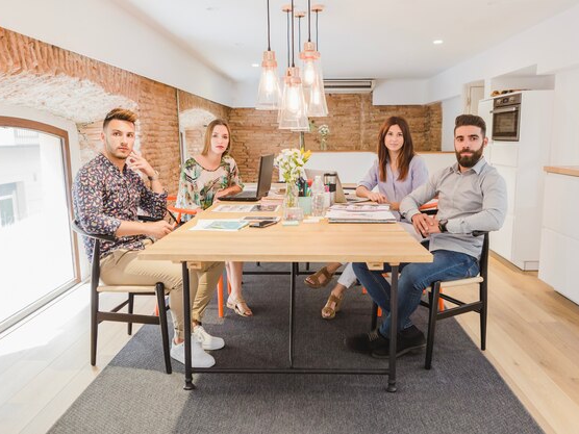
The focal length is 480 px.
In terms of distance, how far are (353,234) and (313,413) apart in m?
0.86

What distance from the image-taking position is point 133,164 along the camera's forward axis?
277 cm

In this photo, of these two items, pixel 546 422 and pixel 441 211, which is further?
pixel 441 211

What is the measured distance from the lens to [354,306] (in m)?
3.60

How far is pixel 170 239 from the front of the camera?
2273 millimetres

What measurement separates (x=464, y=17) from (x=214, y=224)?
346 centimetres

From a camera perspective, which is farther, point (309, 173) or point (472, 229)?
point (309, 173)

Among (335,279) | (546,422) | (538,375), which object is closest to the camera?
(546,422)

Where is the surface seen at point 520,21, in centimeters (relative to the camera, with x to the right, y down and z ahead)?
(229, -194, 470)

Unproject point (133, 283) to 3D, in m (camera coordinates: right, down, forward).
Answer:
(-0.83, 0.36, 2.56)

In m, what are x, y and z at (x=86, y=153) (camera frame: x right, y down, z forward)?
(-1.83, -0.57, 4.34)

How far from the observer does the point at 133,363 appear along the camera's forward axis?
2711 mm

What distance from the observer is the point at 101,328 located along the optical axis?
323 centimetres

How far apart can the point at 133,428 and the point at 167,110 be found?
4421mm

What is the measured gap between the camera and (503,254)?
490 cm

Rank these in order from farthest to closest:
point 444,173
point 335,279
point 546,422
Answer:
point 335,279
point 444,173
point 546,422

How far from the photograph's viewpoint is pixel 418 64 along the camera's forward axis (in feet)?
25.0

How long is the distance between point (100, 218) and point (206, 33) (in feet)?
11.6

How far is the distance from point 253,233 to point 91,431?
1133 millimetres

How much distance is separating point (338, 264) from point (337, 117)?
7166 millimetres

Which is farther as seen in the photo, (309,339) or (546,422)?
(309,339)

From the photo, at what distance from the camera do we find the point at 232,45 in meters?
6.03

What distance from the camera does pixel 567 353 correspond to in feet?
9.18
